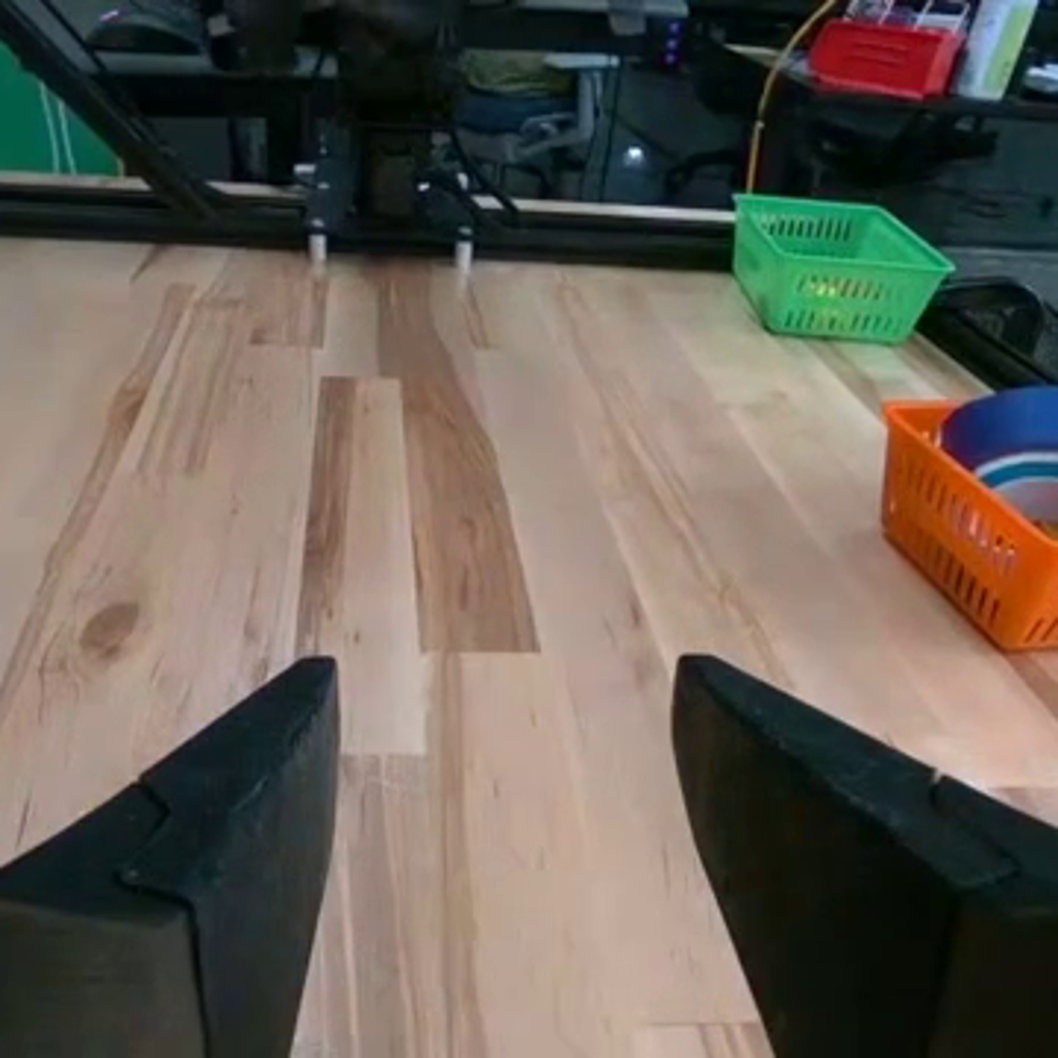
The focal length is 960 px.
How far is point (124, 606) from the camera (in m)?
0.35
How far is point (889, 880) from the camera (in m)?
0.07
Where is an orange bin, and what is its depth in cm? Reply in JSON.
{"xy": [1047, 592], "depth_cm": 33.5}
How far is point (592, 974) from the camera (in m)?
0.24
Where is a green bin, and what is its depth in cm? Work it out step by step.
Pixel: (839, 274)
Opposite edges: (736, 261), (940, 280)
Apparent size = √((940 - 736)² + (280 - 261)²) = 205 px
Actual size ≈ 13.6 cm
Depth = focal length × actual size / apparent size = 960 × 13.6 / 205 = 63.7 cm
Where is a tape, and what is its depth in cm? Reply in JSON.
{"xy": [1041, 424], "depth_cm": 36.5}
